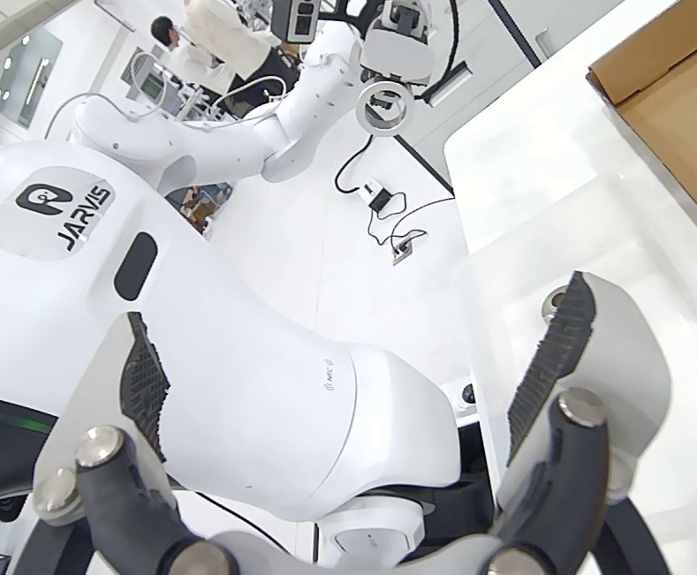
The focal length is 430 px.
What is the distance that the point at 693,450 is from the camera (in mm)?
315

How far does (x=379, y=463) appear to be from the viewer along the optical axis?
45.9 cm

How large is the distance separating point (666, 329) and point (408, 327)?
1.229 meters

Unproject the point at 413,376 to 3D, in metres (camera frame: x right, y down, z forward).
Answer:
(0.082, 0.121, 0.563)

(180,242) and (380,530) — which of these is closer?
(180,242)

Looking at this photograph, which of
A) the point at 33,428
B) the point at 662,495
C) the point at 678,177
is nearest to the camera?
the point at 33,428

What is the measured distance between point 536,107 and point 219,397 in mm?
643

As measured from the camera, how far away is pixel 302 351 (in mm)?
464

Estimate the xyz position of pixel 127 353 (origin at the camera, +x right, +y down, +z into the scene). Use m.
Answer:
(-0.052, 0.016, 0.101)

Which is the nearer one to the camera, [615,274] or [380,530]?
[615,274]

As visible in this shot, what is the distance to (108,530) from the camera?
6.1cm

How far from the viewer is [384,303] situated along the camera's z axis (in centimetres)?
178.1

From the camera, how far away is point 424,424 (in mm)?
517

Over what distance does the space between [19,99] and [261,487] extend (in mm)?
6648

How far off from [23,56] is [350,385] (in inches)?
265.70

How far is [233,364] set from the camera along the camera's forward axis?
1.285ft

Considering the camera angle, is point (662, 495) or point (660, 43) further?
point (660, 43)

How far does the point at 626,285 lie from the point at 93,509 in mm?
484

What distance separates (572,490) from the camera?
0.062 metres

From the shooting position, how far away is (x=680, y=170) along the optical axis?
0.434m

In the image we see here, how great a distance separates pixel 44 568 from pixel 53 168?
1.179 feet

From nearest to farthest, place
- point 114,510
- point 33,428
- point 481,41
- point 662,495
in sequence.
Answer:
point 114,510 → point 33,428 → point 662,495 → point 481,41

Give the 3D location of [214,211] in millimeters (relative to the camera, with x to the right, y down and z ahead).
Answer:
(-1401, -762, 4410)
